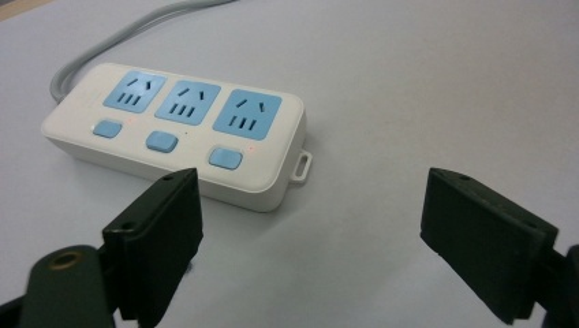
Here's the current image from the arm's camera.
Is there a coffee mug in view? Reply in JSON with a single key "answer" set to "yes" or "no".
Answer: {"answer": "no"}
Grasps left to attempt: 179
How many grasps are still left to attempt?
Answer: There are 179 grasps left to attempt.
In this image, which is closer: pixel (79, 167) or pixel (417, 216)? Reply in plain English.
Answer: Pretty sure it's pixel (417, 216).
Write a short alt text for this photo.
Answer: A white and blue power strip lies on a pale surface in front of two dark gripper jaws.
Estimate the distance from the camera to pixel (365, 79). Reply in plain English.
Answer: Its depth is about 230 millimetres.
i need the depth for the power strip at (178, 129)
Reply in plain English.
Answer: I'd say 180 millimetres.
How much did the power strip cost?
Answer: The photo doesn't show what the power strip cost, so I can't tell.
